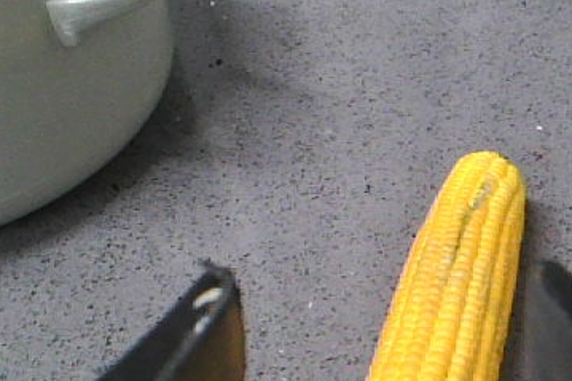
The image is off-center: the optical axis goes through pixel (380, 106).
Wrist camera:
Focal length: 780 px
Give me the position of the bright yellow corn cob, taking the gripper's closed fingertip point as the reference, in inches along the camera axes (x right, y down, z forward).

0.7, 2.6, 6.4

